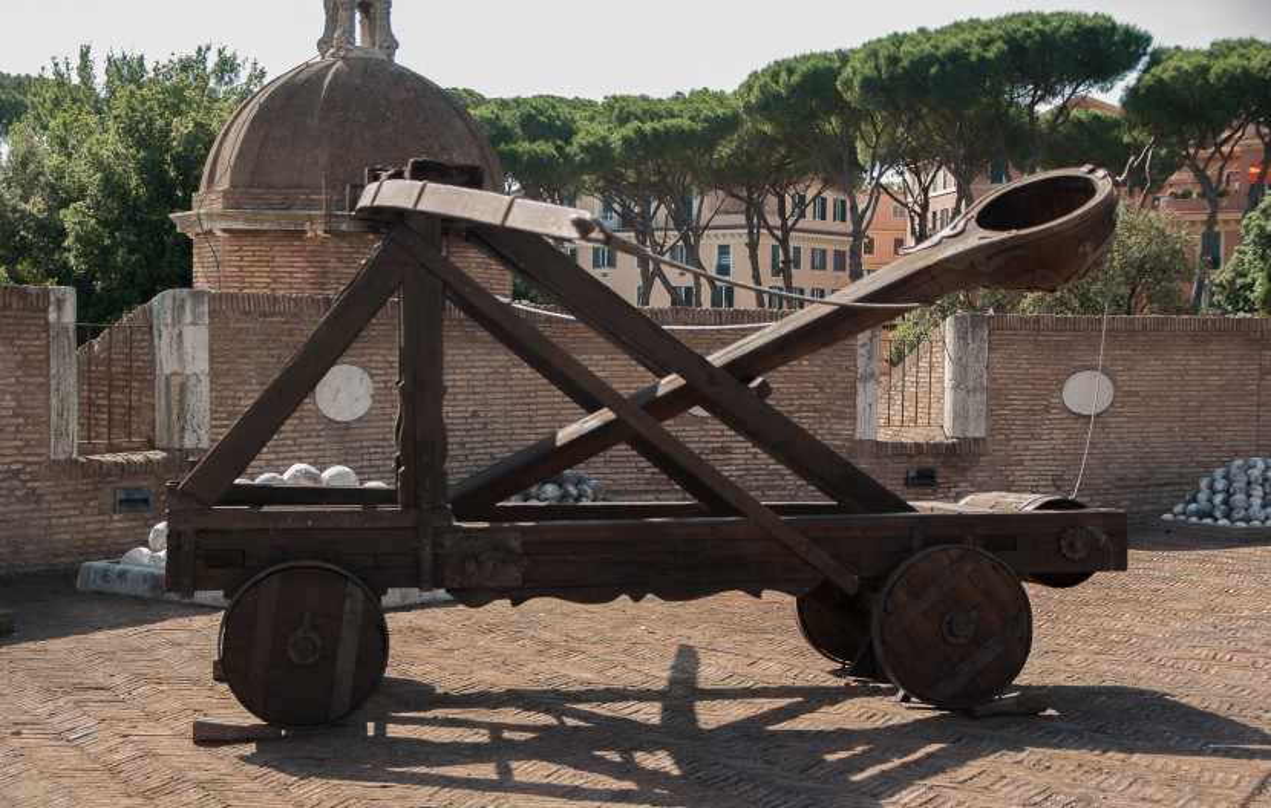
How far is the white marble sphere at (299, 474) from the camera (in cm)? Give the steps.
Endpoints: (282, 475), (321, 477)
Real size ≈ 28.3 cm
Size in pixels = √((321 - 282)² + (477 - 475)²) = 39 px
Focal length ≈ 1440 px
Depth = focal length · real size / size in pixels = 1440 · 28.3 / 39 = 1044.9 cm
